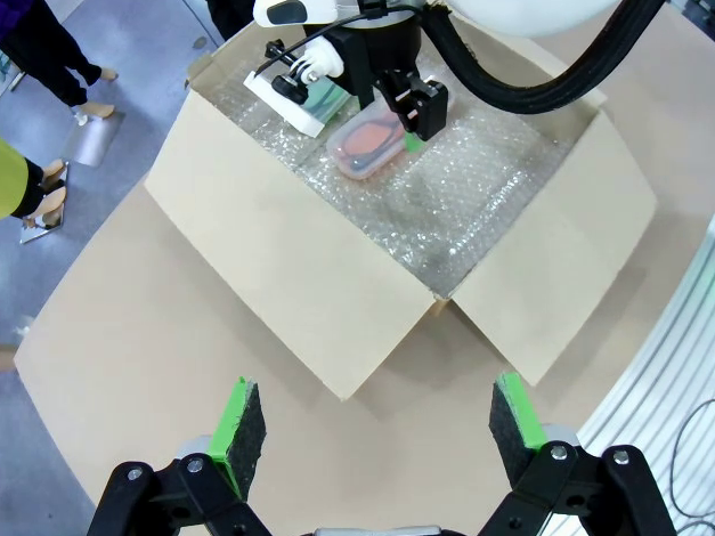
Camera distance of the point at (348, 407)?
(A) 404 millimetres
(B) 709 millimetres
A
Let me check the distance from the point at (74, 154) to the point at (71, 211).
(A) 313 millimetres
(B) 170 millimetres
(C) 93 millimetres
(D) 51 millimetres
A
How far away does the point at (256, 347) sit from the point where this was shot?
(A) 93 millimetres
(B) 430 millimetres
(C) 200 millimetres
(D) 43 millimetres
B
When you look at this photo, can you tell me which of the two, the point at (640, 121) or the point at (74, 154), is positioned farther away from the camera that took it?
(A) the point at (640, 121)
(B) the point at (74, 154)
B
